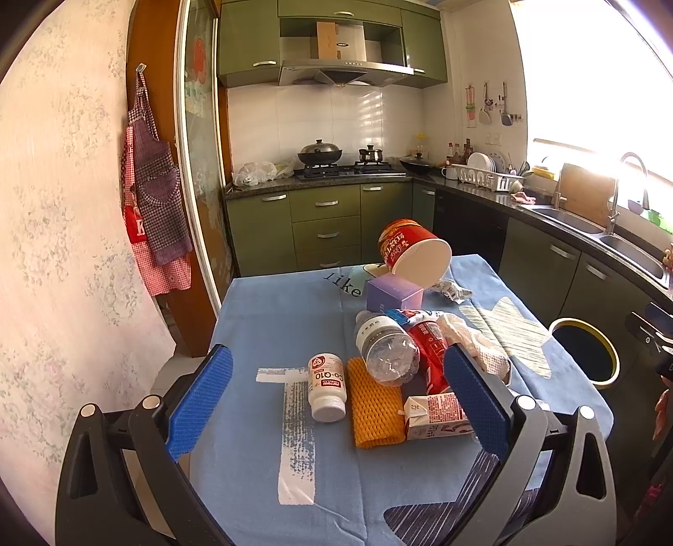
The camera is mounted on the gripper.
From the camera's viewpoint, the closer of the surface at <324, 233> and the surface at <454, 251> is the surface at <454, 251>.
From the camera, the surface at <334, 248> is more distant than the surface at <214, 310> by 69 centimetres.
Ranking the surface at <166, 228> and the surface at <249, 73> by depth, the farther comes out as the surface at <249, 73>.
